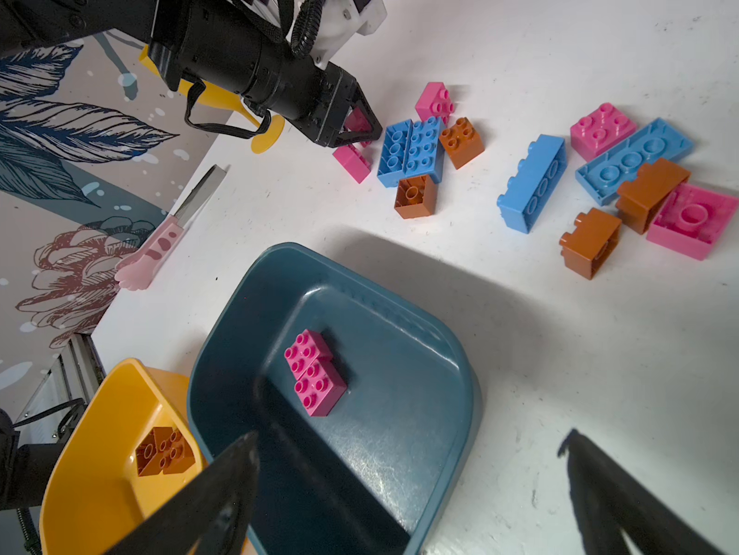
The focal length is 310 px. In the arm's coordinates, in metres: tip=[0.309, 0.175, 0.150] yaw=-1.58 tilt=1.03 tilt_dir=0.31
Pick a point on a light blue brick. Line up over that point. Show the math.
Light blue brick: at (530, 186)
Going straight down, the gripper lands at: (507, 447)
Error right in the picture ~ 0.048 m
Error up in the picture ~ 0.159 m
Picture right, in the arm's axes = (cos(yaw), sin(yaw)) = (cos(-1.58), sin(-1.58)) = (-0.009, -1.000)
Picture up, in the arm's axes = (-sin(yaw), cos(yaw)) = (1.000, -0.009)
Move = error right * picture right + error up * picture up = 0.048 * (-0.009, -1.000) + 0.159 * (1.000, -0.009) = (0.159, -0.049) m
Goal = tip + move = (0.309, 0.175) + (0.159, -0.049) = (0.468, 0.126) m
Distance to move = sqrt(0.159**2 + (-0.049)**2) = 0.166 m
Lined up to begin with (within 0.02 m)? 0.166 >= 0.02, so no
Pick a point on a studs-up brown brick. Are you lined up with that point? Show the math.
Studs-up brown brick: at (644, 193)
Going straight down, the gripper lands at: (507, 447)
Error right in the picture ~ 0.109 m
Error up in the picture ~ 0.129 m
Picture right, in the arm's axes = (cos(yaw), sin(yaw)) = (cos(-1.58), sin(-1.58)) = (-0.009, -1.000)
Picture up, in the arm's axes = (-sin(yaw), cos(yaw)) = (1.000, -0.009)
Move = error right * picture right + error up * picture up = 0.109 * (-0.009, -1.000) + 0.129 * (1.000, -0.009) = (0.128, -0.110) m
Goal = tip + move = (0.309, 0.175) + (0.128, -0.110) = (0.437, 0.065) m
Distance to move = sqrt(0.128**2 + (-0.110)**2) = 0.169 m
Lined up (within 0.02 m)? 0.169 >= 0.02, so no
